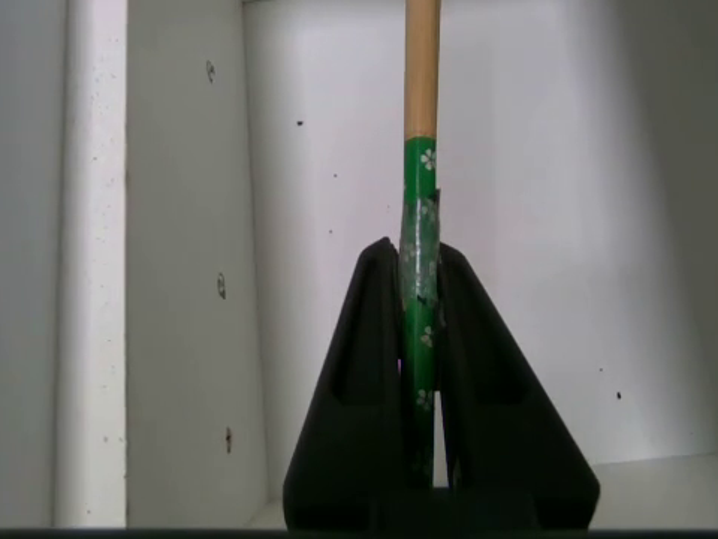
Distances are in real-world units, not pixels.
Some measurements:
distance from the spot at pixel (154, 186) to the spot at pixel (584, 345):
21 centimetres
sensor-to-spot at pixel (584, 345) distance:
24 centimetres
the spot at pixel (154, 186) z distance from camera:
15 centimetres
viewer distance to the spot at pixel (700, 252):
25 centimetres
